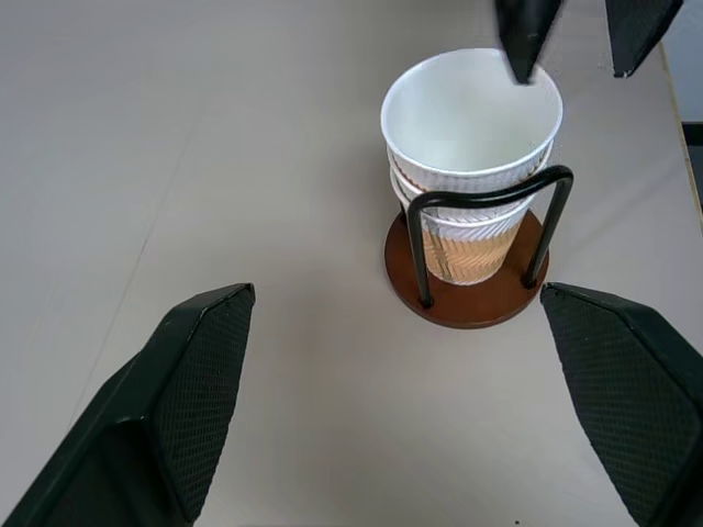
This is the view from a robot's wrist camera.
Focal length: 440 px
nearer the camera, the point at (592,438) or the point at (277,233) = the point at (592,438)
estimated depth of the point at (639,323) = 0.072m
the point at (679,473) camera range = 0.061m
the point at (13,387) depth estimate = 0.309m
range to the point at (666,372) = 0.063m
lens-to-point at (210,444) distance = 0.075m
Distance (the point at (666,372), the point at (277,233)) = 0.282m
